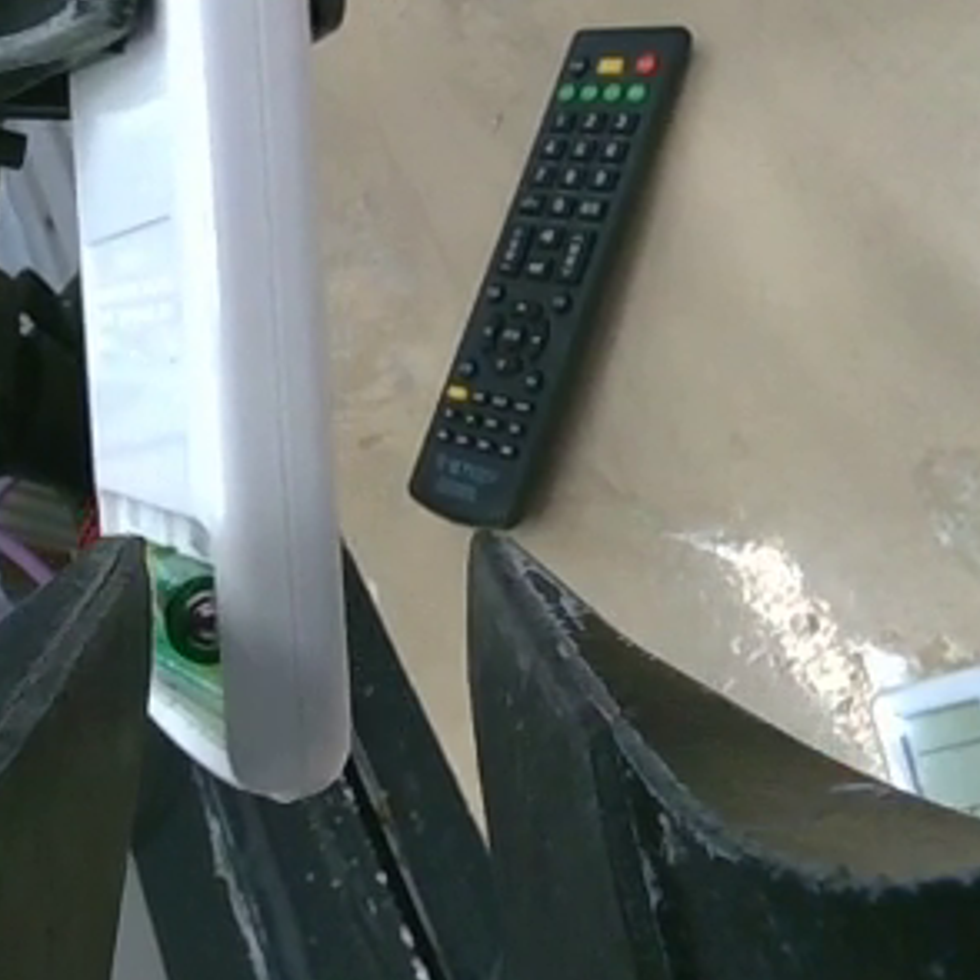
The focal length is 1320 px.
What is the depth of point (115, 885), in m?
0.12
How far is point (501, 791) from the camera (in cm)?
11.5
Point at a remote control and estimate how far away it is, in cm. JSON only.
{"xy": [581, 191], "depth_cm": 44.7}
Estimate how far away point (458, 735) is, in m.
0.44
